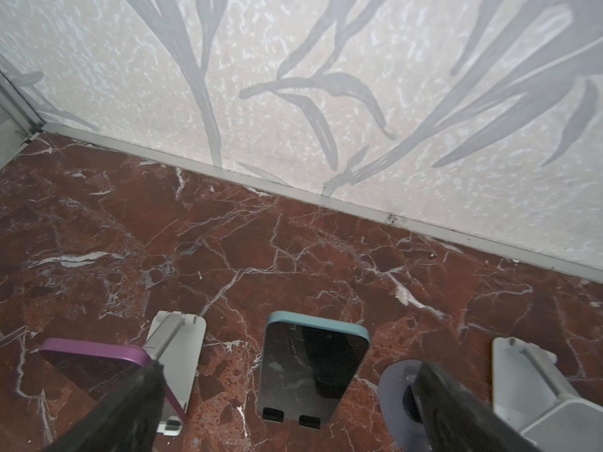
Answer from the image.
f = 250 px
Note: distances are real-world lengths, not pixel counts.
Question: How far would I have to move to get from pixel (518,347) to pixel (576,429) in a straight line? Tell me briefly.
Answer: Roughly 86 millimeters in a straight line.

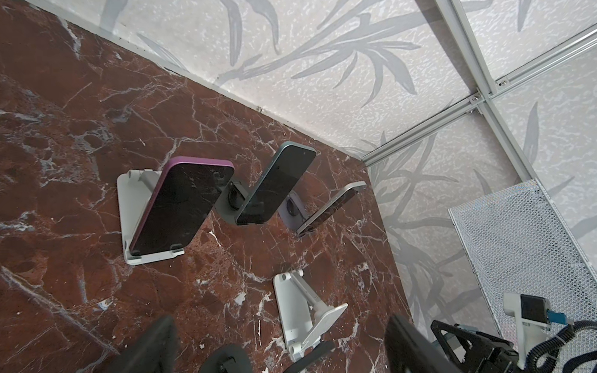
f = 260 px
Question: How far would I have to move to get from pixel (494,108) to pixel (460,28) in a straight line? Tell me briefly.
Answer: Roughly 308 millimeters in a straight line.

